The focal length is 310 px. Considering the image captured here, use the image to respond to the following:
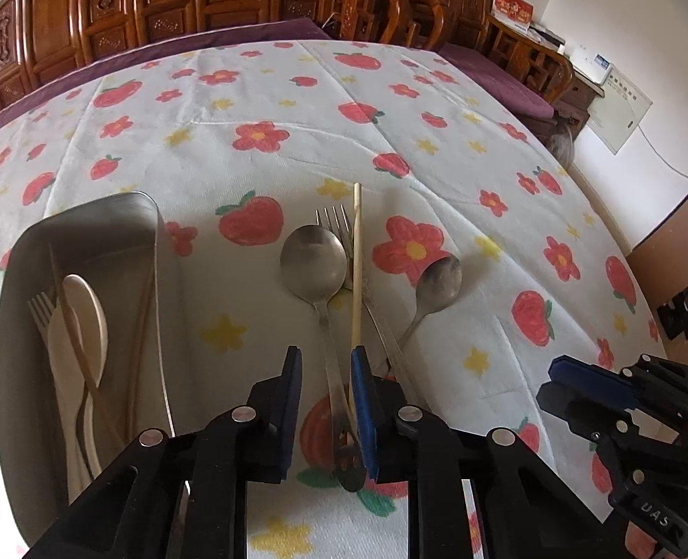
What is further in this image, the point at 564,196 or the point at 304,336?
the point at 564,196

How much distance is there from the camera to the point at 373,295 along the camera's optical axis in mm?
204

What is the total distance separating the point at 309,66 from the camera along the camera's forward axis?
0.372 metres

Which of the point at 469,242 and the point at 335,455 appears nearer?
the point at 335,455

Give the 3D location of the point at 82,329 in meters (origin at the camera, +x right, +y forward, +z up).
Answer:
(-0.148, 0.125, -0.029)

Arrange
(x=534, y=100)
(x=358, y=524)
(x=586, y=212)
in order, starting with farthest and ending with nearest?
(x=534, y=100)
(x=586, y=212)
(x=358, y=524)

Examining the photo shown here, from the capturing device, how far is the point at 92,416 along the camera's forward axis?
115 mm

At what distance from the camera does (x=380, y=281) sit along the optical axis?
21.1 centimetres

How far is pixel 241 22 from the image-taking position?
2.484 feet

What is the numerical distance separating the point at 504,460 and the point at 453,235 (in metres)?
0.212

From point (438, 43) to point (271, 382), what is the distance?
84.0 cm

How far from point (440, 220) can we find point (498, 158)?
0.568ft

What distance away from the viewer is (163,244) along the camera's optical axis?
0.480ft

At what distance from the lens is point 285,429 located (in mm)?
78

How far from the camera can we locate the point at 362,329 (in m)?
0.190

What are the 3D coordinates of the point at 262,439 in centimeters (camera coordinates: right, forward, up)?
(-2.1, 7.2, -4.3)

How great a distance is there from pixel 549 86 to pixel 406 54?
871 millimetres

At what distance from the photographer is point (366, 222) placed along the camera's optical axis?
0.769ft

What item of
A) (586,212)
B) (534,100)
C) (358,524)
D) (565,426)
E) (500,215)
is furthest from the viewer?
(534,100)

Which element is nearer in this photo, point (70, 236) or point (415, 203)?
point (70, 236)

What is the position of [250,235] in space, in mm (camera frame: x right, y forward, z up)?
(-66, 210, 31)

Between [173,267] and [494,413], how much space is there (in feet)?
0.748

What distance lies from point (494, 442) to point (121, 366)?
0.636 ft
